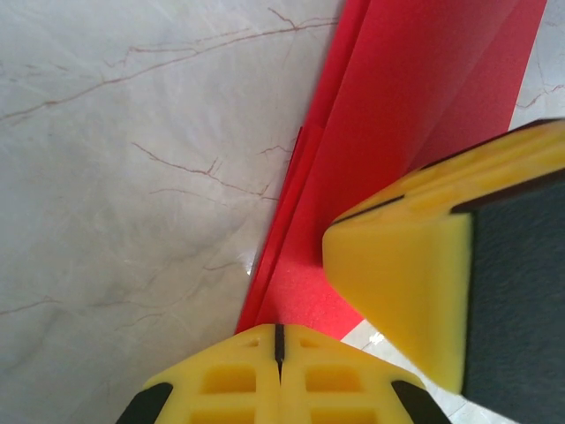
How far is the spot at x=124, y=78 from where the picture was taken? Tell me briefly.
The depth is 6.3 centimeters.
How far is the spot at x=488, y=52 from where the picture was taken? Tell me briefly.
The depth is 12.4 centimeters.
How far is the spot at x=381, y=330 from where the picture was taken? Tell me briefly.
The depth is 7.4 centimeters.
